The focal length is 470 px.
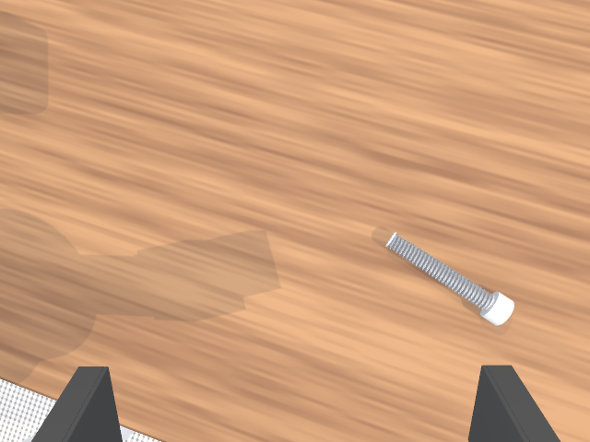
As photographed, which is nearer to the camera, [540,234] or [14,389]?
[540,234]

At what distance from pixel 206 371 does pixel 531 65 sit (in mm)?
201

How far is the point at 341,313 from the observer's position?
21.0 cm

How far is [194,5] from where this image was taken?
0.23 meters

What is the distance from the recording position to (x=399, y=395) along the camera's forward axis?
205mm

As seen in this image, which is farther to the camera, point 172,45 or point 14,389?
point 14,389

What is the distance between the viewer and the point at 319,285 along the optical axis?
212mm

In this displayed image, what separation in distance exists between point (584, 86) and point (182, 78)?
182 millimetres

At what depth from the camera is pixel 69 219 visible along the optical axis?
0.23 m

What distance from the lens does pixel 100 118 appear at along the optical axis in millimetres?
231

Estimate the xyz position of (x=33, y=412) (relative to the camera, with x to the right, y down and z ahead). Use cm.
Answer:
(-51.6, 37.9, 92.9)

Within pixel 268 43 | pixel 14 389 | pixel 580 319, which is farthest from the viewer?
pixel 14 389

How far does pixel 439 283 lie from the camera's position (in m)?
0.21

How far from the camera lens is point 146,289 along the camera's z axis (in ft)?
0.73

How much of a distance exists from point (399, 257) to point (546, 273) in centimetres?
6.2

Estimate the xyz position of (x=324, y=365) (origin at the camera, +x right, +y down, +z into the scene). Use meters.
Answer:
(0.013, 0.064, 0.209)

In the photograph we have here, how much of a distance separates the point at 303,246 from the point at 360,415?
0.08 meters

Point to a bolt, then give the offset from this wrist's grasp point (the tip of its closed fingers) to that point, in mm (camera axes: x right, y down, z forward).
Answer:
(456, 282), offset (68, -18, 84)
